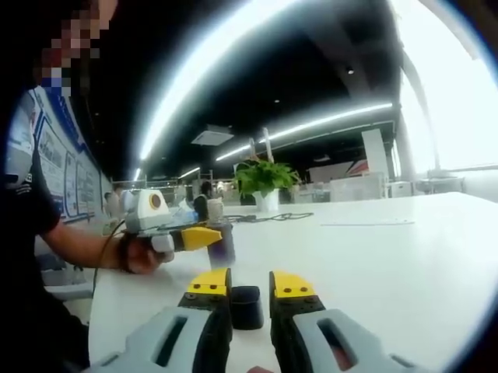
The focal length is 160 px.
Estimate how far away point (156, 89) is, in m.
2.006
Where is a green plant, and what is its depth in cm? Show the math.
Pixel: (263, 176)
Endpoints: (264, 197), (268, 162)
Span in the image = √((268 - 264)² + (197 - 162)²) = 35 px
Physical span ≈ 20.4 cm
Distance = focal length · physical span / span in the image = 160 · 20.4 / 35 = 93.3 cm
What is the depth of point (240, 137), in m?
4.689
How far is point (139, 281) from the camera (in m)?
0.186
